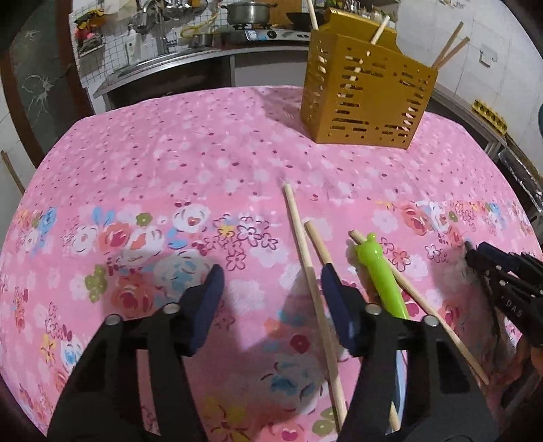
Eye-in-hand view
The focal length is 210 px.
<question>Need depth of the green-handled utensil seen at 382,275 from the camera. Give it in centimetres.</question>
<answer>12.1</answer>
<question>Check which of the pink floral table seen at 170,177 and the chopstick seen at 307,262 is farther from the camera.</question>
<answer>pink floral table</answer>
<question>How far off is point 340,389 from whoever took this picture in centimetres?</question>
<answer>8.9</answer>
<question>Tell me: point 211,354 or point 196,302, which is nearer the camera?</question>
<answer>point 196,302</answer>
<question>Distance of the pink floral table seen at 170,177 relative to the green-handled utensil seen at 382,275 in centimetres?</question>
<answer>19.7</answer>
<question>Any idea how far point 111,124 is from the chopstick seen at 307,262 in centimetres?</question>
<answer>37.8</answer>
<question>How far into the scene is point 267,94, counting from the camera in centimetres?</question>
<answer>30.9</answer>
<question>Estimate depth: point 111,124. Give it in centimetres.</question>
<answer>26.0</answer>
